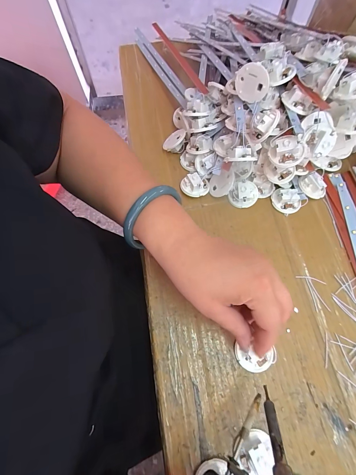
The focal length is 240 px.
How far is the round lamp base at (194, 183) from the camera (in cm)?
32.1
